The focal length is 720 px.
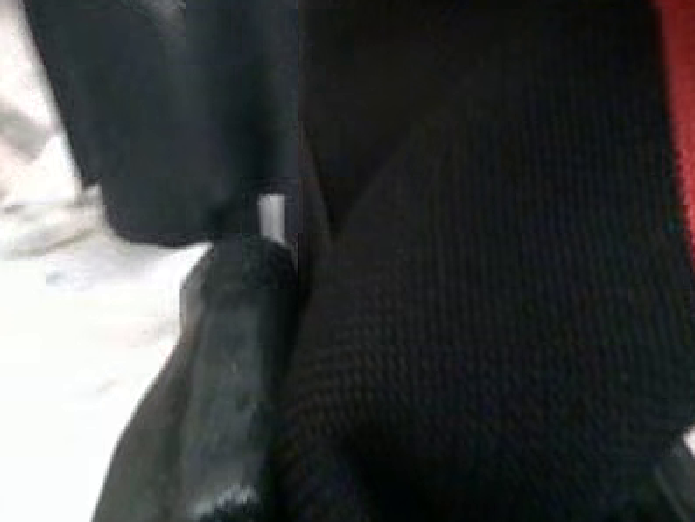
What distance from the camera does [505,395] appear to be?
0.180ft

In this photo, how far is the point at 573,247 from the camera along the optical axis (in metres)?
0.055

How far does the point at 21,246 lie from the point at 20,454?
290 mm

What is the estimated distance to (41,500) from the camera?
0.776 metres

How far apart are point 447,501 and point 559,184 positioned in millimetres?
26

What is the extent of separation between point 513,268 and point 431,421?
0.043ft

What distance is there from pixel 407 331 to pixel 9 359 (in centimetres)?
90.9

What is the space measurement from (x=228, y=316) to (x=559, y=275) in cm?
3.2

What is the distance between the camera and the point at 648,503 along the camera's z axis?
2.51 inches

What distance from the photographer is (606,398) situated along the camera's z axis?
55mm

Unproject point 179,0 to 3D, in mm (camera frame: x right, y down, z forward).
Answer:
(-109, -168, 442)

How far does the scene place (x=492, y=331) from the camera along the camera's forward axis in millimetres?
55

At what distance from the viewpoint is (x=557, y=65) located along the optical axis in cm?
5.5

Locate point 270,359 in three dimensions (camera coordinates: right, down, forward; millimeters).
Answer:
(-7, 9, 66)

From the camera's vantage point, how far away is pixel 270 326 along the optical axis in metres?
0.070

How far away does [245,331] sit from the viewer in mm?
69

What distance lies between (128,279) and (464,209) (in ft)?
3.022

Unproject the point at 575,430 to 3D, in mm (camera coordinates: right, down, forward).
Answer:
(17, 13, 55)
